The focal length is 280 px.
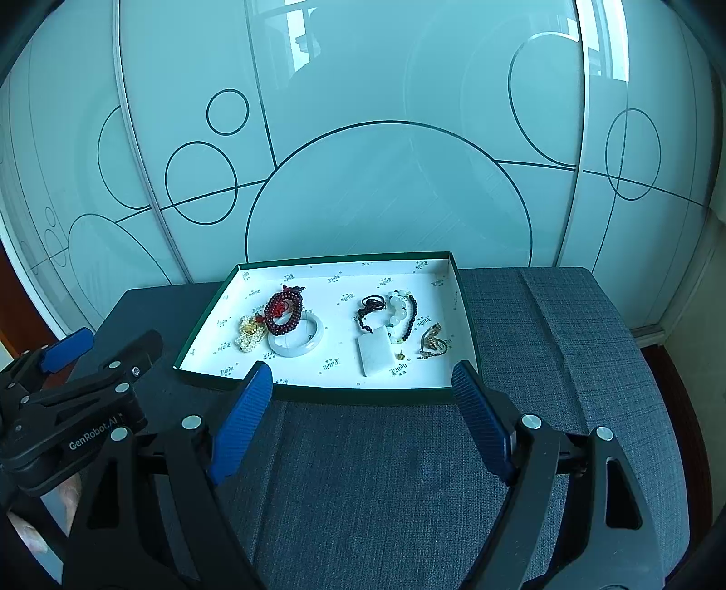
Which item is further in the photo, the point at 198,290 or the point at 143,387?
the point at 198,290

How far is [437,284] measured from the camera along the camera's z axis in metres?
0.375

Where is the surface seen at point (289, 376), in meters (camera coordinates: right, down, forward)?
(-0.080, 0.091, 0.288)

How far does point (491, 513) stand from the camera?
0.513ft

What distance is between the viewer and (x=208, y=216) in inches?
16.20

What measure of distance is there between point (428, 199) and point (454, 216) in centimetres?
5.0

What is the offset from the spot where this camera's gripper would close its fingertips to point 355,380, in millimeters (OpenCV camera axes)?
(-9, 54, 150)

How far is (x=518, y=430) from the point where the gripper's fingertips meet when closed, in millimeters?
77

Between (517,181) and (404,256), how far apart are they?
20.8 cm

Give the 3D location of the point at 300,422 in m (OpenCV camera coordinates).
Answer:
(-0.061, 0.126, 0.247)

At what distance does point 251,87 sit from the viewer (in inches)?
10.95

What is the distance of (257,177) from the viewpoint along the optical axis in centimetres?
36.8

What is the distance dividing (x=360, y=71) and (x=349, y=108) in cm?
5.4

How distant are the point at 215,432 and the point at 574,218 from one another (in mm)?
533

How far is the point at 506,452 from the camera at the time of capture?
63 millimetres

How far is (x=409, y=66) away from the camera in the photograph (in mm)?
258

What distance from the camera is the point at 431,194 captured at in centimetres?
37.2

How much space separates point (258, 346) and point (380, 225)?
243 millimetres

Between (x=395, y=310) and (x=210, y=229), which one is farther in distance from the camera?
(x=210, y=229)

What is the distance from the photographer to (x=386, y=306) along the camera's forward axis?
14.06 inches

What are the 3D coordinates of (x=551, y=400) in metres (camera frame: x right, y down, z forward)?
(0.193, 0.110, 0.223)

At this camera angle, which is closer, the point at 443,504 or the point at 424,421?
the point at 443,504

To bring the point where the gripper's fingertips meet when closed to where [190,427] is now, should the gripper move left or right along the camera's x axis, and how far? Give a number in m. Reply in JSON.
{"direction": "left", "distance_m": 0.053}

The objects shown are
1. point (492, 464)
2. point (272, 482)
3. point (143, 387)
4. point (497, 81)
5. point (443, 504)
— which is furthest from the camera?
point (143, 387)

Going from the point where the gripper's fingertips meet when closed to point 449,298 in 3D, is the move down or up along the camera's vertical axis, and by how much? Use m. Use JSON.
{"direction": "up", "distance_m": 0.030}

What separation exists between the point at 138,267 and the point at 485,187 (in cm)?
71.9

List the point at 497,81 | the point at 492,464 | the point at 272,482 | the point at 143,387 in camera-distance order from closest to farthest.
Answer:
the point at 492,464, the point at 272,482, the point at 497,81, the point at 143,387
